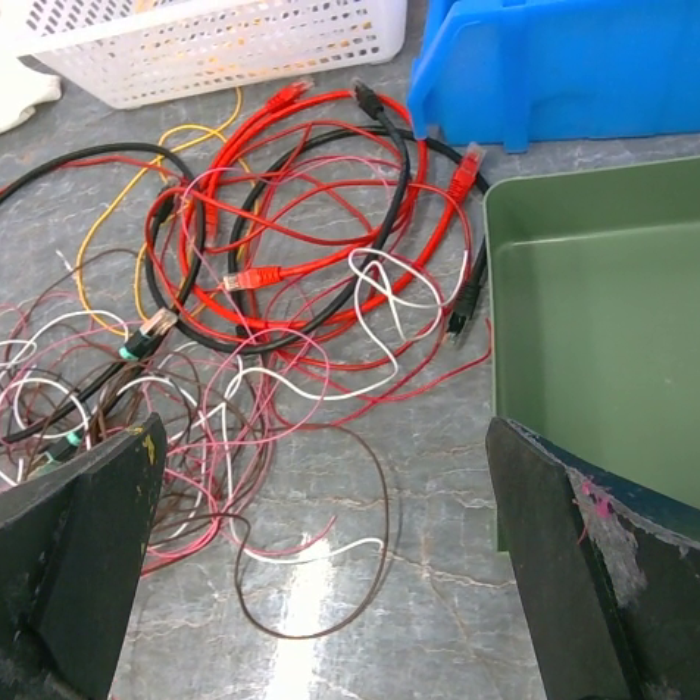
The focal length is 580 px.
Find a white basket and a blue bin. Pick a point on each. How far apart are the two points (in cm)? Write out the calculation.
White basket: pixel (134, 58), depth ≈ 44.5 cm
Blue bin: pixel (509, 72), depth ≈ 32.9 cm
Difference across the image ≈ 26.6 cm
Depth difference = 44.5 − 32.9 = 11.6 cm
Straight-line distance = √(difference across the image² + depth difference²) = √(26.6² + 11.6²) = 29.0 cm
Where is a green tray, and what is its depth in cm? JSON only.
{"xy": [650, 280], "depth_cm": 32.6}
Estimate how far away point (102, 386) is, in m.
0.392
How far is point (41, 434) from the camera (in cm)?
38.1
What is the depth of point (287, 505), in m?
0.340
